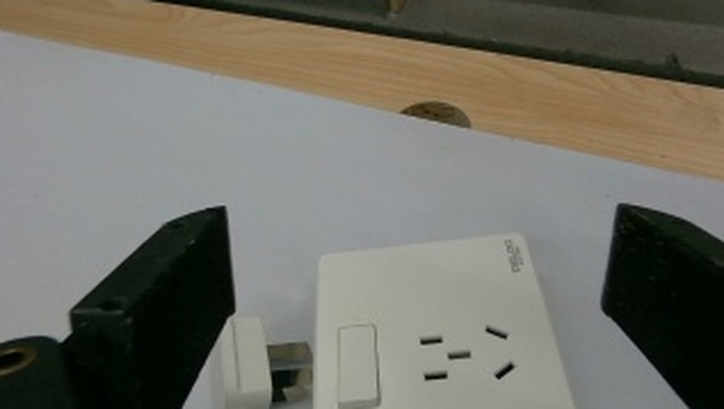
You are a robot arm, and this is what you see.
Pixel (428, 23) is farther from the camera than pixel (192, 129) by 117 cm.
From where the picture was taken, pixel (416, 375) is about 17 cm away.
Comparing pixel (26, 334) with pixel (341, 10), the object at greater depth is pixel (341, 10).
